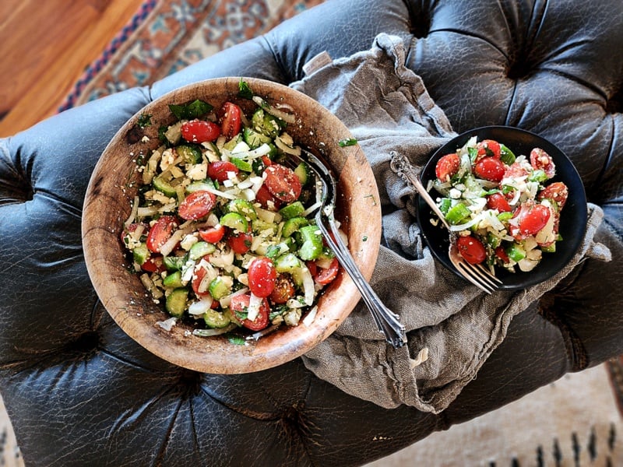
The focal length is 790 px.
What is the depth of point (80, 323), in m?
0.74
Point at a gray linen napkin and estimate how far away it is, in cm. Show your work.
Location: (403, 252)
Edge pixels: (375, 40), (438, 411)
Size in the image = sqrt((438 - 375)**2 + (411 - 40)**2) = 376 px
Physical size ~ 35.7 cm
Depth = focal length * physical size / size in the image = 790 * 35.7 / 376 = 75.0 cm
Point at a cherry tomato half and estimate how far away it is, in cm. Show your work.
Location: (200, 131)
Edge pixels: (181, 131), (219, 131)
Size in the image = 219 - 181 = 38 px
Physical size ~ 3.3 cm
Depth = focal length * physical size / size in the image = 790 * 3.3 / 38 = 68.6 cm
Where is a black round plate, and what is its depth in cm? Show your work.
Location: (567, 215)
Edge pixels: (424, 166), (584, 232)
Size in the image = sqrt((584 - 424)**2 + (232 - 166)**2) = 173 px
Physical size ~ 16.2 cm
Depth = focal length * physical size / size in the image = 790 * 16.2 / 173 = 74.0 cm
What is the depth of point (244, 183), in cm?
68.7
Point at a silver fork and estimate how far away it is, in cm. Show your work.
Location: (342, 250)
Edge pixels: (301, 149), (396, 348)
Size in the image = sqrt((396 - 301)**2 + (348 - 149)**2) = 221 px
Physical size ~ 18.5 cm
Depth = focal length * physical size / size in the image = 790 * 18.5 / 221 = 66.1 cm
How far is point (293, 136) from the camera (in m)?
0.72
